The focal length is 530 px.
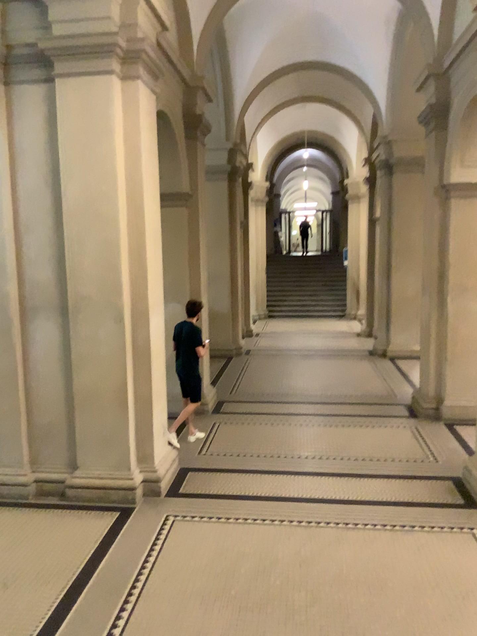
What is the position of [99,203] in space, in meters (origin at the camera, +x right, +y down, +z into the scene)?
(-1.29, -1.03, 4.84)

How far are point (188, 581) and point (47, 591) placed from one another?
0.99 meters

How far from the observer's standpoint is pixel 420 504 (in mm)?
4938

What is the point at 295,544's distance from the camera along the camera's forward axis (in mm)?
4293

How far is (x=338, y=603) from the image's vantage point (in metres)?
3.55

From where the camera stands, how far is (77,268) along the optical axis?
4.84 metres

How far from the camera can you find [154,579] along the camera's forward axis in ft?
12.6

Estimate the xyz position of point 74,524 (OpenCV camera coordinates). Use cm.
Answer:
(-146, 184, 465)

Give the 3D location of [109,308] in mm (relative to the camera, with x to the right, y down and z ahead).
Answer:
(-1213, -75, 4914)

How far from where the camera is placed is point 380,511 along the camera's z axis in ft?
15.8

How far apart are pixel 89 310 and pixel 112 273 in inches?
15.8

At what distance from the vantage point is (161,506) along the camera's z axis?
4.90 meters

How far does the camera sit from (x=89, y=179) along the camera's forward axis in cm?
483

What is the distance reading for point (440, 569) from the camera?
393cm
